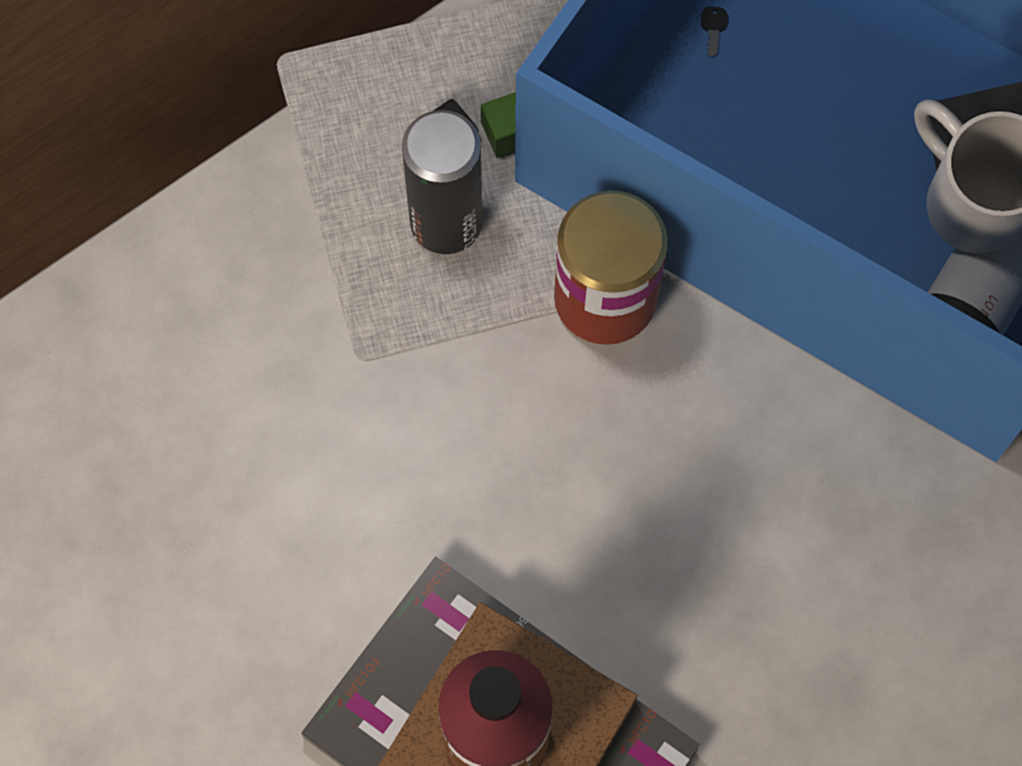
* **the bottle at pixel column 495, row 711 to the mug at pixel column 978, row 177 dist:** 1.7 feet
* **the point at column 620, row 577 to the key at pixel column 714, row 27 dist:** 1.4 feet
* **the can at pixel column 443, row 182 to the point at column 316, row 735 dist:** 1.2 feet
* **the point at column 858, row 109 to the point at column 618, row 270 dist:** 0.9 feet
* **the point at column 217, row 129 to the point at column 492, row 761 dist:** 4.1 feet
